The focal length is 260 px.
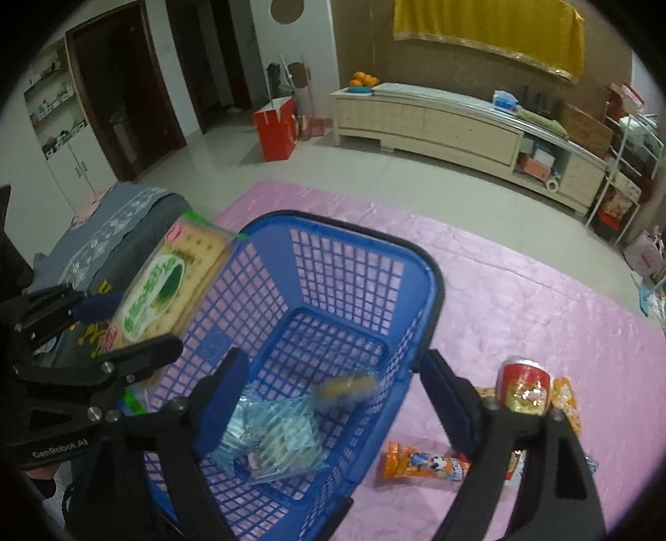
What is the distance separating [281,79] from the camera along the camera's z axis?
1459 millimetres

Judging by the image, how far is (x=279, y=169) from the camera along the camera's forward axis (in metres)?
1.430

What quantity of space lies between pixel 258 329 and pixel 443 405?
22.9cm

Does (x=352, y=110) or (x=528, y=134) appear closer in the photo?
(x=528, y=134)

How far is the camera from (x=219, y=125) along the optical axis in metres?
2.415

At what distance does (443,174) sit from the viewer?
4.057ft

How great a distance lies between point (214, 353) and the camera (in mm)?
222

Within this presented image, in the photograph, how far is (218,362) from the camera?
23.0 cm

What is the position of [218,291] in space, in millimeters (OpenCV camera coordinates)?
(-101, 8, 208)

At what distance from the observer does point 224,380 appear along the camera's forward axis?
0.085 meters

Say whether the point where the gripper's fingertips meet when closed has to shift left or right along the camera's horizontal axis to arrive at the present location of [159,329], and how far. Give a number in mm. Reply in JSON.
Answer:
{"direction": "left", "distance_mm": 99}

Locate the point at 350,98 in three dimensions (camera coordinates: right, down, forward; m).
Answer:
(0.100, -1.090, 1.220)

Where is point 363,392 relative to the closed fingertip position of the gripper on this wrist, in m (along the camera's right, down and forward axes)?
(0.023, 0.054, 0.066)

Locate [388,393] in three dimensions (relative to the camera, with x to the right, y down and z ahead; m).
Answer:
(0.031, 0.062, 0.133)

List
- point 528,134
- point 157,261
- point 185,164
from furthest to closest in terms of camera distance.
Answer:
point 185,164
point 528,134
point 157,261

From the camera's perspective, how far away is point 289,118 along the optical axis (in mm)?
1378

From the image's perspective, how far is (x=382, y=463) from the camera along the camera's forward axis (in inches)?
7.89

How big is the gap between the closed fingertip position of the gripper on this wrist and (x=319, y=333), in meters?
0.168

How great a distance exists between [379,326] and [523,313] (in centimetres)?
20.8

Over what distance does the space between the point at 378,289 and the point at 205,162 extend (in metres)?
2.111

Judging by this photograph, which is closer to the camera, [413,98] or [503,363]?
[503,363]

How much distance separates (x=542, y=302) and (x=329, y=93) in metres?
1.970

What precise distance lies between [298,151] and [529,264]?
5.220 ft

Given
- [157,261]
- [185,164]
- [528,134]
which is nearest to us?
[157,261]

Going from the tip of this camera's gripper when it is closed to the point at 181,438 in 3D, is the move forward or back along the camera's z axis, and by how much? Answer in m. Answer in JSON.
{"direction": "back", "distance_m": 0.075}

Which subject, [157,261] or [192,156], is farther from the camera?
[192,156]

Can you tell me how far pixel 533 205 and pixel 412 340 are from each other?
1.469 m
